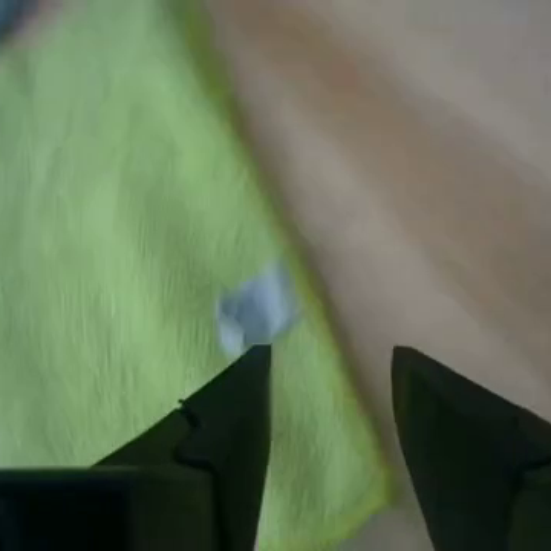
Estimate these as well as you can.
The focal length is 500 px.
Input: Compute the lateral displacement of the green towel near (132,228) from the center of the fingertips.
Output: Looks like 7.6 cm left.
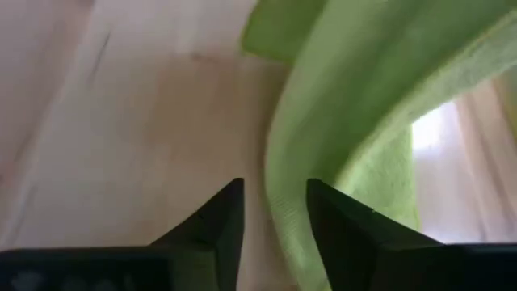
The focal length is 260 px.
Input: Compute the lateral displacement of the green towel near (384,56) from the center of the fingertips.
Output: Looks like 3.6 cm right.
